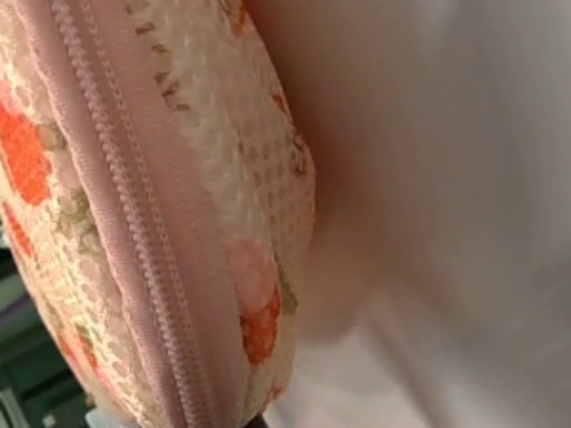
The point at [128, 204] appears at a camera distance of 9 centimetres.
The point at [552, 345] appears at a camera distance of 10 centimetres.
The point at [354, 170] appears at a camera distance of 13 centimetres.
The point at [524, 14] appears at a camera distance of 8 centimetres.
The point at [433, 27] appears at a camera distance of 9 centimetres.
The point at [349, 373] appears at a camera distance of 19 centimetres.
